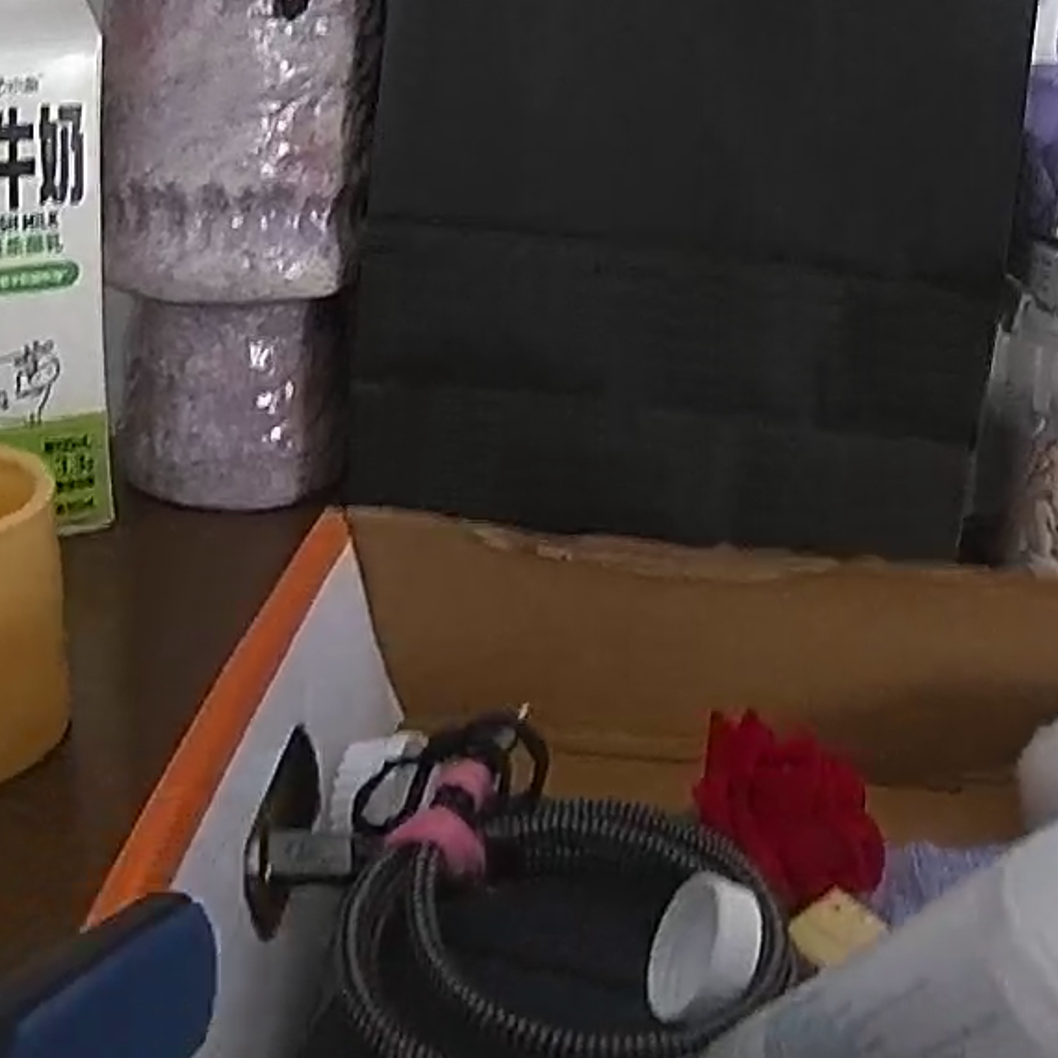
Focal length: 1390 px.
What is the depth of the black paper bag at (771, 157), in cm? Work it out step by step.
Physical size ~ 24.8 cm
Edges: (380, 114), (1016, 185)
Apparent size = sqrt((1016 - 380)**2 + (185 - 114)**2) = 640 px
Depth = focal length * physical size / apparent size = 1390 * 24.8 / 640 = 53.9 cm
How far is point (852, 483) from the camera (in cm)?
55.4
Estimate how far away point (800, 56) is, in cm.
50.3
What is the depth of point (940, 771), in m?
0.409
